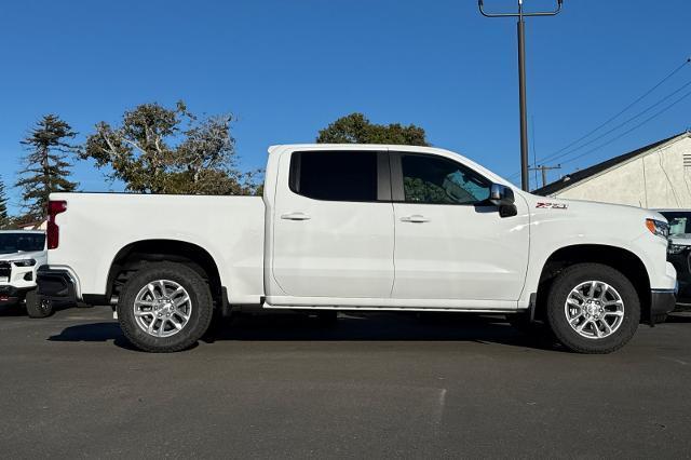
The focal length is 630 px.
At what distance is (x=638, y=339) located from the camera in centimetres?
761

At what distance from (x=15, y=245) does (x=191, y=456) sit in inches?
410

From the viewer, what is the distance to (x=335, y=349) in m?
6.80

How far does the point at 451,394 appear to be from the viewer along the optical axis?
4828mm

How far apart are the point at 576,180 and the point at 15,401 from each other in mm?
31713

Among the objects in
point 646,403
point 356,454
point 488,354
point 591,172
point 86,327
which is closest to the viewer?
point 356,454

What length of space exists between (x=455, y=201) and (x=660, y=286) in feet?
7.33

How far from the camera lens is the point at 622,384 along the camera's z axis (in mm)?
5172

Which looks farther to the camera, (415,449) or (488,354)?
(488,354)

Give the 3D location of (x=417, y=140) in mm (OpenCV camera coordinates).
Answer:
(4390, -5446, 38469)

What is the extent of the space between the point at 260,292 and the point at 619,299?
3.61m

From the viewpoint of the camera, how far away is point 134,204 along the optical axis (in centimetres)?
634

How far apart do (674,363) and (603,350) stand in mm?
642

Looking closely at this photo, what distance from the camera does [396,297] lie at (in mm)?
6301

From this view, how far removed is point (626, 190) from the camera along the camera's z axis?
30438 millimetres

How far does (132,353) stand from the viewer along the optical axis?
654 cm

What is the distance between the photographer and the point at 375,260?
20.6 feet

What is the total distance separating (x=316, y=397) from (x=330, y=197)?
2306 mm

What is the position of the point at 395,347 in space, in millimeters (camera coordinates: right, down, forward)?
(553, 1290, 6930)

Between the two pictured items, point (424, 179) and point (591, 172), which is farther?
point (591, 172)

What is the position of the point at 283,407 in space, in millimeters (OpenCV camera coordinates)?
(-444, 1269, 4496)

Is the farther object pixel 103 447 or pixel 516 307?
pixel 516 307

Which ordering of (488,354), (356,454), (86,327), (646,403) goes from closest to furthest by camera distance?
1. (356,454)
2. (646,403)
3. (488,354)
4. (86,327)
